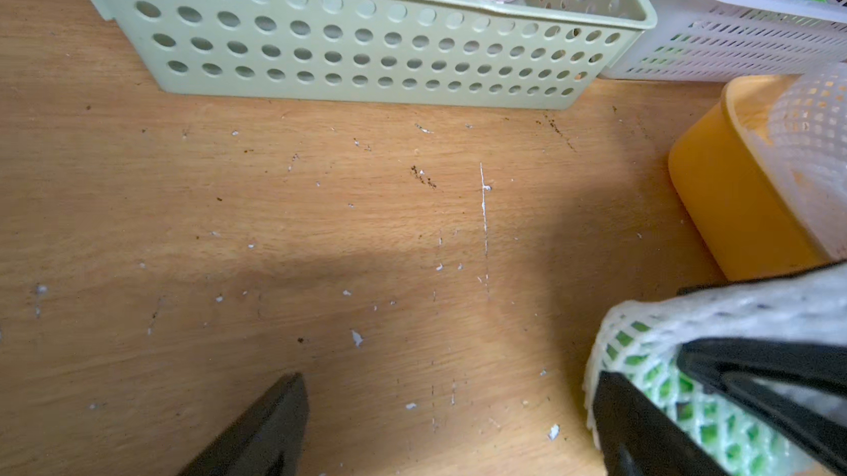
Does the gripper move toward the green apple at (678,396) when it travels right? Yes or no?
yes
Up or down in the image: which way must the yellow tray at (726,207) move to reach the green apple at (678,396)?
down
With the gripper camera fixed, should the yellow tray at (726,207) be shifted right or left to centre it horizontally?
left
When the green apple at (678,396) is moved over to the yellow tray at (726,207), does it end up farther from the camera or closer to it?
farther
